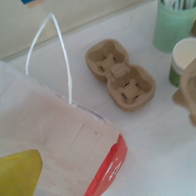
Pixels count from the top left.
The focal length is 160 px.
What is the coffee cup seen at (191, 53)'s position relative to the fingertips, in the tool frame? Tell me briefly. The move is 15.9 centimetres to the right, 0.7 centimetres up and 29.4 centimetres forward.
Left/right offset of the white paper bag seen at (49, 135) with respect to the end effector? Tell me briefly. 19.8 centimetres to the left to line up with the white paper bag seen at (49, 135).
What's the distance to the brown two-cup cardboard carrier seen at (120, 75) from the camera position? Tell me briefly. Somewhere near 40.8 centimetres.
